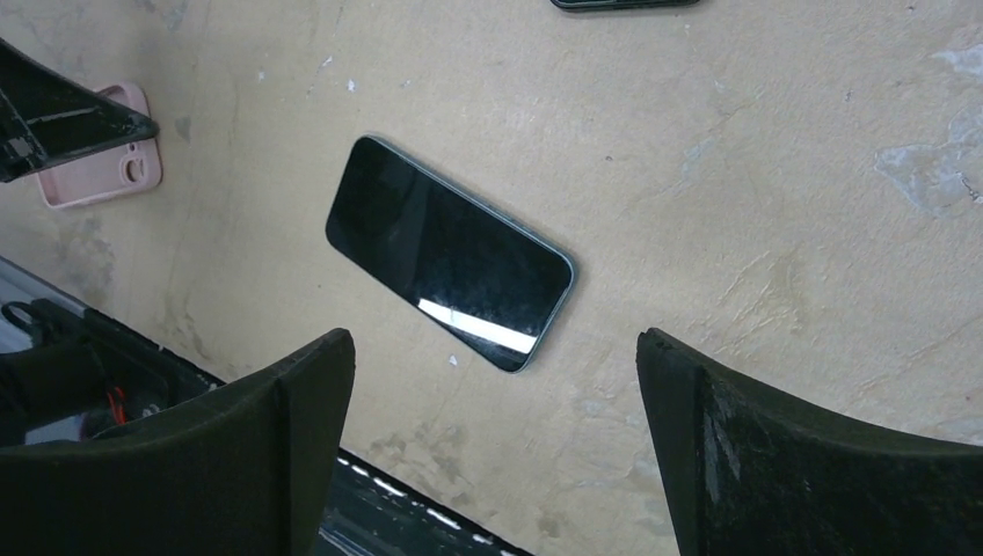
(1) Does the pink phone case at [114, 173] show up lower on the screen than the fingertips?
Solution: No.
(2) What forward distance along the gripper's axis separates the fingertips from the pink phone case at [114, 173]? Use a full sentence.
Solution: For the fingertips to be even with the pink phone case, the arm must advance 229 millimeters.
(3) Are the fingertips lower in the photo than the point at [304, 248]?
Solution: Yes.
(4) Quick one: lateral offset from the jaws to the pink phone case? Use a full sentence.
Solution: Lining my fingers up with the pink phone case takes a sideways move of 299 millimeters to the left.
